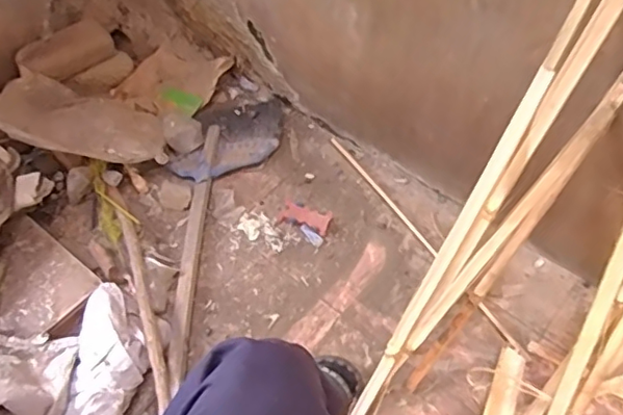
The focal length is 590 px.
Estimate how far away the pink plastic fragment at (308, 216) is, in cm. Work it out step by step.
Opposite edges: (280, 210), (328, 228)
Real span ≈ 10.5 cm
Apparent span = √((328 - 280)² + (228 - 210)²) = 51 px
Depth = focal length · real span / apparent span = 590 · 10.5 / 51 = 121.5 cm
